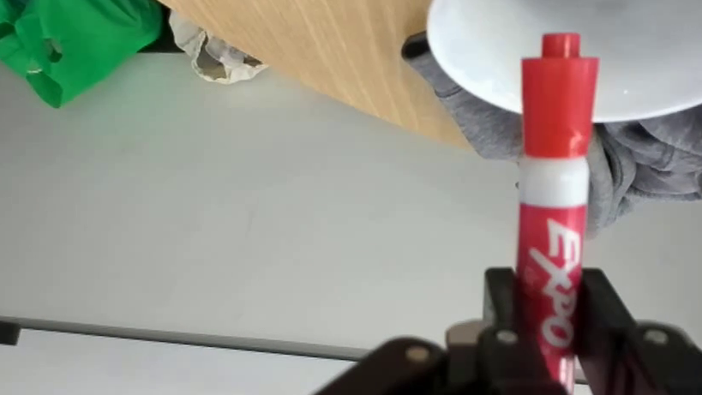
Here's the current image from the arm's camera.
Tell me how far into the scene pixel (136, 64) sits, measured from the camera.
5.9 feet
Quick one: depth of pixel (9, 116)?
6.1 feet
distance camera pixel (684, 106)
0.6 feet
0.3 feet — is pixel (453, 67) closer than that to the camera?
no
